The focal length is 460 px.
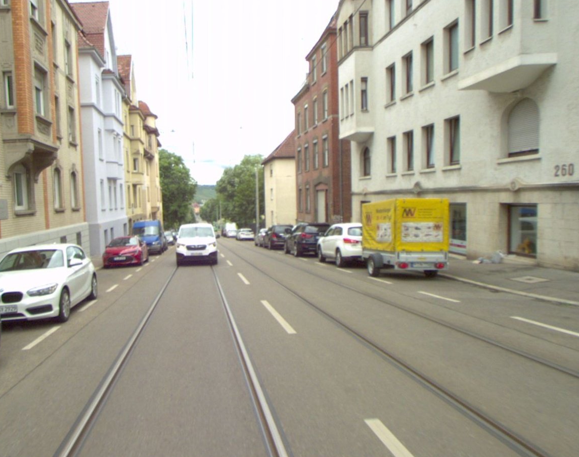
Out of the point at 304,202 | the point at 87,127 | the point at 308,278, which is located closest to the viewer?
the point at 308,278

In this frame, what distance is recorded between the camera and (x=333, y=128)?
31.1 m

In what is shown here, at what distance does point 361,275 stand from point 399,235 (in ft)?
10.3

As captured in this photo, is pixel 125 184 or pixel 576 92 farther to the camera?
pixel 125 184

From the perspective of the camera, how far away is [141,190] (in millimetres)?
47382

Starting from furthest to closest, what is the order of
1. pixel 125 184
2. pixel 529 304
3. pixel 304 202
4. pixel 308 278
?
pixel 304 202 > pixel 125 184 > pixel 308 278 > pixel 529 304

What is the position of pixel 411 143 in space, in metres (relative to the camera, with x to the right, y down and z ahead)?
(4.90, -3.62, 21.24)

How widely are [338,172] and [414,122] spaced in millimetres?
11308

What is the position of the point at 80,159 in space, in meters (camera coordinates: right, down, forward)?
(-10.89, -3.57, 22.15)

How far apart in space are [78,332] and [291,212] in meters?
46.5

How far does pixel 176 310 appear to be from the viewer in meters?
9.23

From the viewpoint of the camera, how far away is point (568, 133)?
12586 millimetres

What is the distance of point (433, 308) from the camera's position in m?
9.49

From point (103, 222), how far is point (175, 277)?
14.2m

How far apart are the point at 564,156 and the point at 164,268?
13.7m

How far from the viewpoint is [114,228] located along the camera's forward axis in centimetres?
3071

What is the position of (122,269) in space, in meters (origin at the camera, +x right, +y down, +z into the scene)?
(-7.65, 1.84, 19.66)

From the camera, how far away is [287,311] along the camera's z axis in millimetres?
9241

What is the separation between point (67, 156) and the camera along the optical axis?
19.9 meters

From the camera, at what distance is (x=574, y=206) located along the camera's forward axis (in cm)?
1251

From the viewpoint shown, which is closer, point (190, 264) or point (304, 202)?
point (190, 264)

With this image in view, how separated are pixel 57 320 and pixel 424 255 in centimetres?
913
